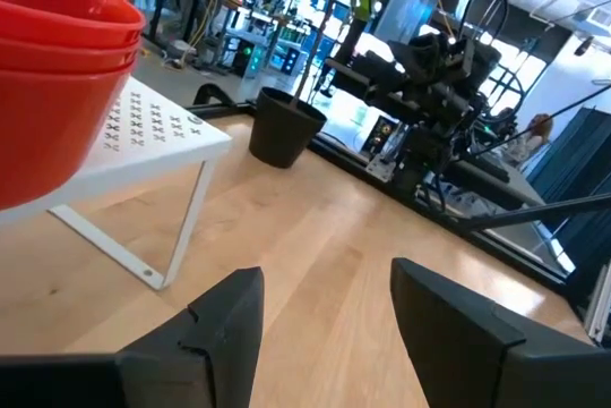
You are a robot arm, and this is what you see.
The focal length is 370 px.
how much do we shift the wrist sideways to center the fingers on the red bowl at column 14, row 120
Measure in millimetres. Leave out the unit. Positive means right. -82
